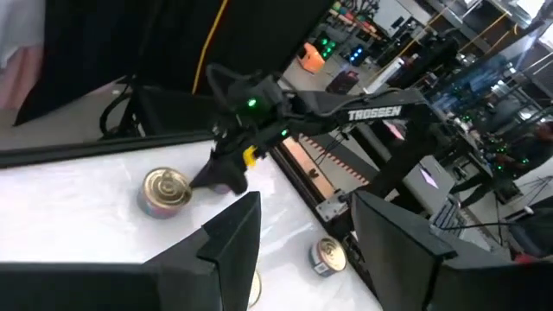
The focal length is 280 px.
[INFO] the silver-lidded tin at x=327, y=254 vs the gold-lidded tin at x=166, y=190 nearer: the gold-lidded tin
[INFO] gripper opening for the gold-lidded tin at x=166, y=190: 7.9 cm
